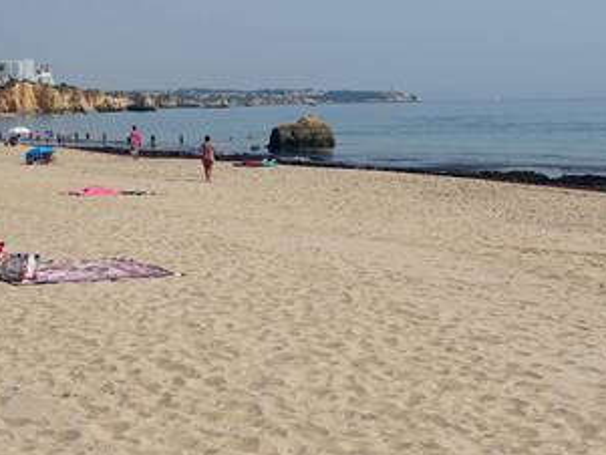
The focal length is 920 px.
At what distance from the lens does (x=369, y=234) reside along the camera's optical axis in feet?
56.1

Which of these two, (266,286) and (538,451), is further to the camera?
(266,286)

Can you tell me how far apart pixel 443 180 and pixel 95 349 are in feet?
86.9

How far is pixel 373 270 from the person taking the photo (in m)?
12.2

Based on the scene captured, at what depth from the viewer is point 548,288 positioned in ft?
37.2

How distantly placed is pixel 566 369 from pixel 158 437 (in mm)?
3474

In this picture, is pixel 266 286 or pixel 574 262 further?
pixel 574 262

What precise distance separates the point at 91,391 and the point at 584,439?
135 inches

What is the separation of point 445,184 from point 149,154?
2513 cm

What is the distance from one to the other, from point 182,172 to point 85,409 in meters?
31.5

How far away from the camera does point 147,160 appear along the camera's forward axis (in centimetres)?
4603

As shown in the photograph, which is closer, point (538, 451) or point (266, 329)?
point (538, 451)

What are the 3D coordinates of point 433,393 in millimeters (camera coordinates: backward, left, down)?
(-6837, -961, 1206)

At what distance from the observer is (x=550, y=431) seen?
6049 millimetres

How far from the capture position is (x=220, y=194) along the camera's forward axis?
84.3 feet

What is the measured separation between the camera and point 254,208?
2189 cm

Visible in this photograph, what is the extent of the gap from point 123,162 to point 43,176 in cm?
1348

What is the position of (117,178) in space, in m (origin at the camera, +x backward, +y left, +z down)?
(-31.92, 6.38, -1.73)

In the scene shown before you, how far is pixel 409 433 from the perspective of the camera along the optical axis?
6.01 metres

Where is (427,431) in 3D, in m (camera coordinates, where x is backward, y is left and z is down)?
(-6.05, -0.81, 1.31)

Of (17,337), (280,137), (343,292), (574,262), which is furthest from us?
(280,137)

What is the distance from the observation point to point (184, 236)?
1519cm

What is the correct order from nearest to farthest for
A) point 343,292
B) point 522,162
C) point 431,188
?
point 343,292, point 431,188, point 522,162
